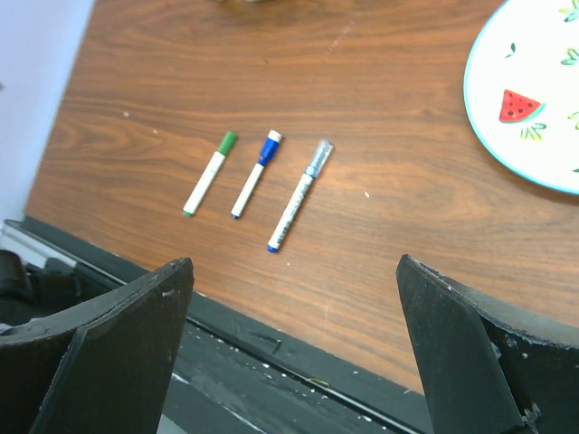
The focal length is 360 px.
How far away does the point at column 446, row 297 sit from the point where this was shot? A rough figure will do. Write numbers in words. one hundred one millimetres
Tell me if the point at column 80, row 315 is beyond 47 millimetres from the camera. Answer yes or no. yes
In this picture, how far from the camera is the point at column 35, row 229? A rough figure will do. Write numbers in words. six hundred forty-seven millimetres
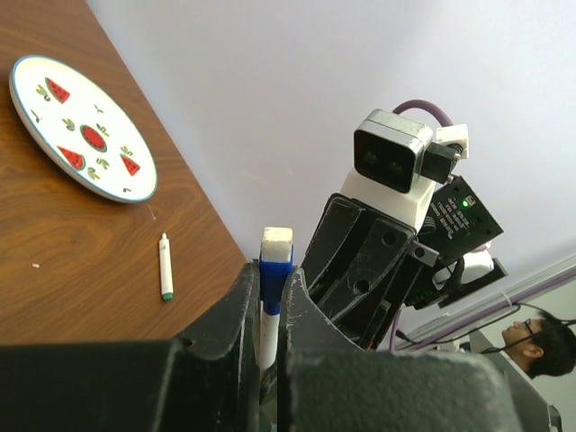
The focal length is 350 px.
How far away does the point at column 237, row 418 sit from the point where this was shot? A rough figure will do. Write numbers in words. eighty-two millimetres
Tell me if the point at column 500, row 251 is beyond 1100 millimetres from the camera. Answer yes or no. no
In this picture, how far from the camera is the point at column 468, row 67? A rough figure will do. Write numbers in words. six hundred seventy millimetres
